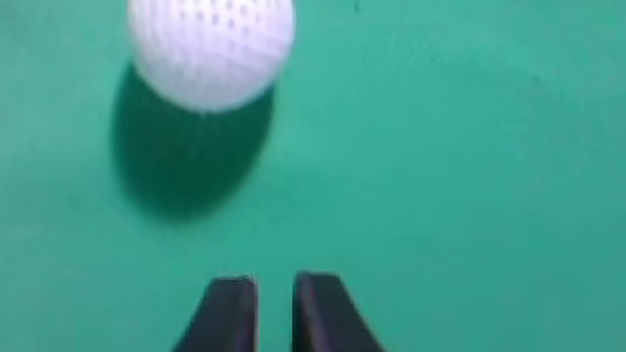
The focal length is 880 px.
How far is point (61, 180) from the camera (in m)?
0.229
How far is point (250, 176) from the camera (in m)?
0.228
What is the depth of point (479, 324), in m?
0.224
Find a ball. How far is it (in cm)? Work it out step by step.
Position in the image: (208, 22)
Opposite edges: (128, 24), (295, 24)
Size in the image = 295 − 128 = 167 px
Actual size ≈ 3.8 cm
Depth = focal length × actual size ÷ size in the image = 880 × 3.8 ÷ 167 = 20.0 cm
